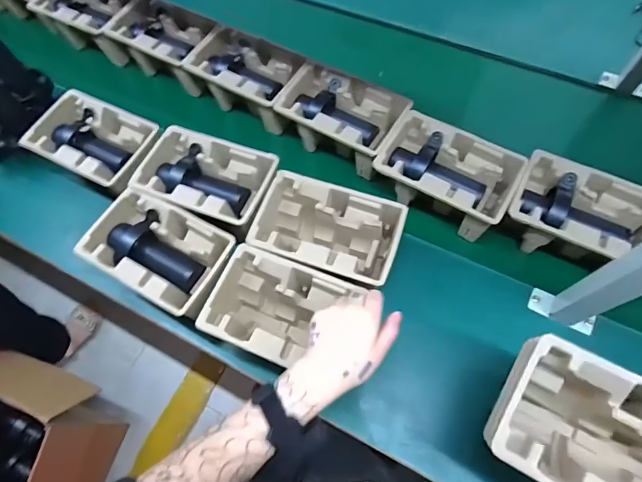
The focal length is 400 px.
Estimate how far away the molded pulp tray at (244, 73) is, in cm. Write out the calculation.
Edges: (217, 26), (280, 134)
Real size ≈ 26.0 cm
Size in pixels = sqrt((280 - 217)^2 + (134 - 26)^2) = 125 px
Depth = focal length * real size / size in pixels = 400 * 26.0 / 125 = 83.2 cm
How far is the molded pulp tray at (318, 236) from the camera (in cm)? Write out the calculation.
Edges: (260, 203), (398, 248)
Real size ≈ 24.4 cm
Size in pixels = sqrt((398 - 260)^2 + (248 - 203)^2) = 145 px
Depth = focal length * real size / size in pixels = 400 * 24.4 / 145 = 67.3 cm
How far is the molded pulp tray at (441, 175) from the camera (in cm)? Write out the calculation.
Edges: (379, 146), (510, 204)
Real size ≈ 25.4 cm
Size in pixels = sqrt((510 - 379)^2 + (204 - 146)^2) = 143 px
Depth = focal length * real size / size in pixels = 400 * 25.4 / 143 = 71.0 cm
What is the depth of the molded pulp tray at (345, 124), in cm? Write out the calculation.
Edges: (283, 88), (385, 135)
Real size ≈ 21.9 cm
Size in pixels = sqrt((385 - 283)^2 + (135 - 88)^2) = 112 px
Depth = focal length * real size / size in pixels = 400 * 21.9 / 112 = 78.2 cm
